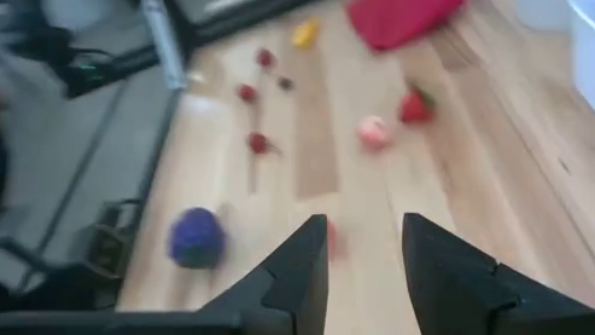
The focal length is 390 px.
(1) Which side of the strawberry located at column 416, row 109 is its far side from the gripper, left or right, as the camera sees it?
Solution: Right
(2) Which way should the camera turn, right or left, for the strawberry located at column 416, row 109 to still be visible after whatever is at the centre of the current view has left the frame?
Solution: Right
